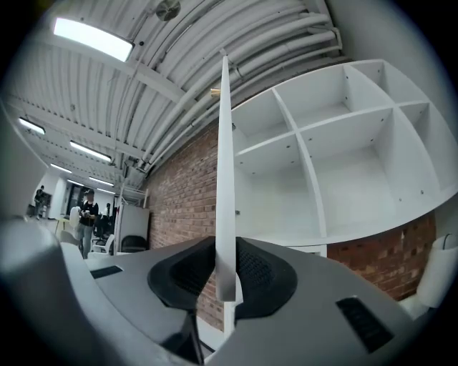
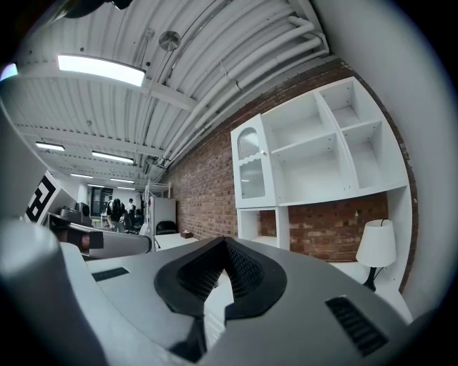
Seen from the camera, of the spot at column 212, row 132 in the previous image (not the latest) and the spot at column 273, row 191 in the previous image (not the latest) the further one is the spot at column 212, row 132 in the previous image (not the latest).
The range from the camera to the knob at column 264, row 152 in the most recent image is 25.1 inches.
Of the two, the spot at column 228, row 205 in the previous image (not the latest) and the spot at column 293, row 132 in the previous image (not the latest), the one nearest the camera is the spot at column 228, row 205 in the previous image (not the latest).
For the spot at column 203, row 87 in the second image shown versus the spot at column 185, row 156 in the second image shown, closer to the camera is the spot at column 203, row 87 in the second image shown.
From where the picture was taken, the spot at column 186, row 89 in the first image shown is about 44.8 inches away.
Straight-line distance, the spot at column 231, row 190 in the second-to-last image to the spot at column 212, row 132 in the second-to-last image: 50.6 inches.
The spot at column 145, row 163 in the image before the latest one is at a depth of 83.4 inches.
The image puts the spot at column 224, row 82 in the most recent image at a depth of 35.4 inches.
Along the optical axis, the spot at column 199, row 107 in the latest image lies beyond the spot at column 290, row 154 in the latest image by 22.4 inches.
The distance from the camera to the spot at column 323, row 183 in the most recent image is 22.4 inches.
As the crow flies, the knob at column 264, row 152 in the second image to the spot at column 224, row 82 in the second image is 37.6 inches.
